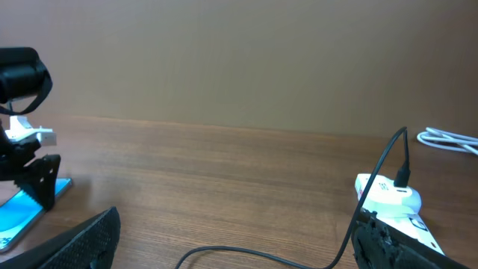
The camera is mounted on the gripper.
Input: The white adapter located at (396, 202) within 68 cm of the fingers' ends? Reply YES or NO.
Output: YES
